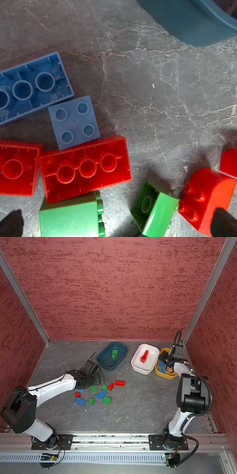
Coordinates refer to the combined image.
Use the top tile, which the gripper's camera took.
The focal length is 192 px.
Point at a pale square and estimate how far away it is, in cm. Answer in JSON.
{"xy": [74, 121], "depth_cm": 14.5}
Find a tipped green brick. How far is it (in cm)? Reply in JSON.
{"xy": [155, 211], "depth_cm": 14.6}
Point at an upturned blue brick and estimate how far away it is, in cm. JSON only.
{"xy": [19, 90], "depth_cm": 13.8}
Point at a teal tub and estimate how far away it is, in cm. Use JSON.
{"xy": [171, 9], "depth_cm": 14.3}
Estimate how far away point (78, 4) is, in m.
0.16
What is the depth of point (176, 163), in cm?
18.2
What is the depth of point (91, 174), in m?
0.14
